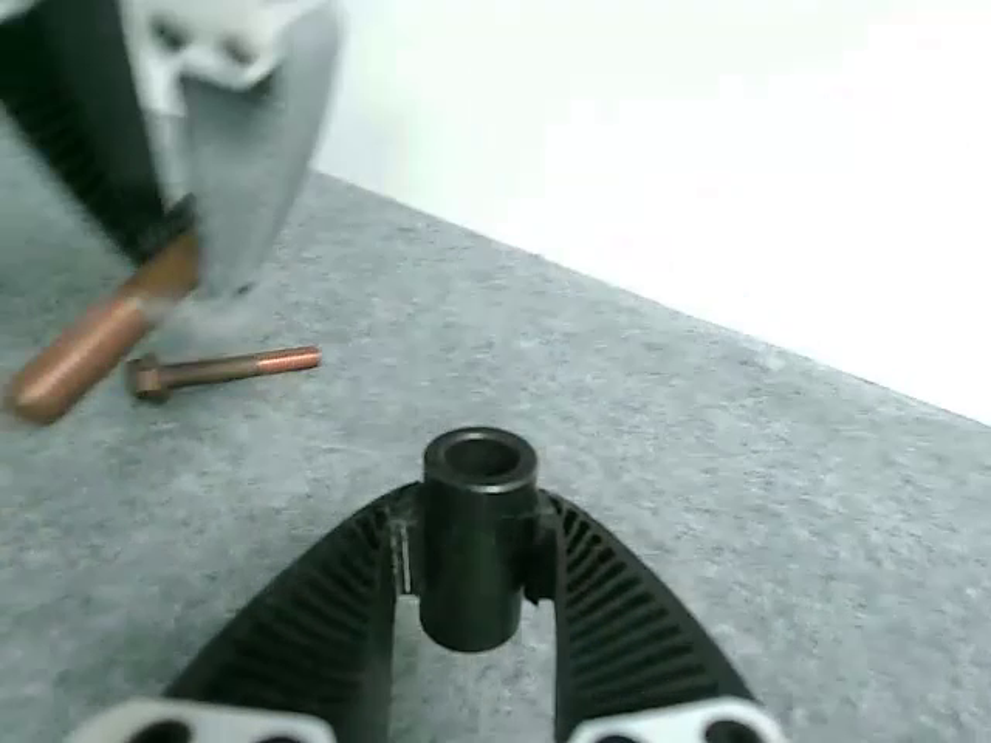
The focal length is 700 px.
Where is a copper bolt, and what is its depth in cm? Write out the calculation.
Position in the image: (152, 380)
Edge pixels: (129, 379), (296, 371)
Size in pixels = sqrt((296 - 129)^2 + (379 - 371)^2) = 167 px
True size: about 6.4 cm
Depth = focal length * true size / size in pixels = 700 * 6.4 / 167 = 26.8 cm
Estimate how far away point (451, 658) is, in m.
0.200
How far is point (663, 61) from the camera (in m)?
0.388
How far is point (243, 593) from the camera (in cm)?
20.4
